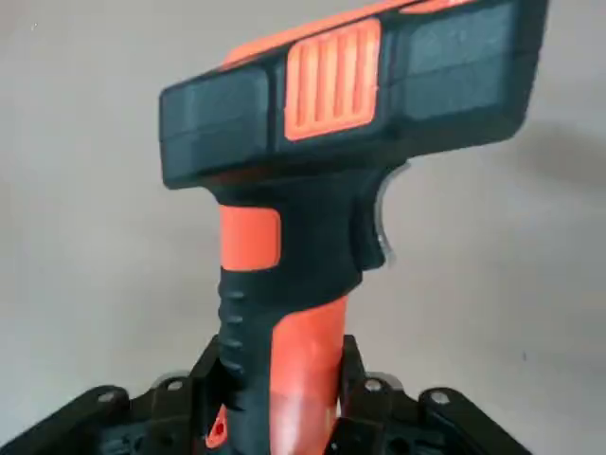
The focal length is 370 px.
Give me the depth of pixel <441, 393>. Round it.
10 cm, roughly.
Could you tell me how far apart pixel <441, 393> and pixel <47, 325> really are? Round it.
Roughly 75 cm.
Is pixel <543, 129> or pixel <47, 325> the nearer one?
Pixel <543, 129> is closest.
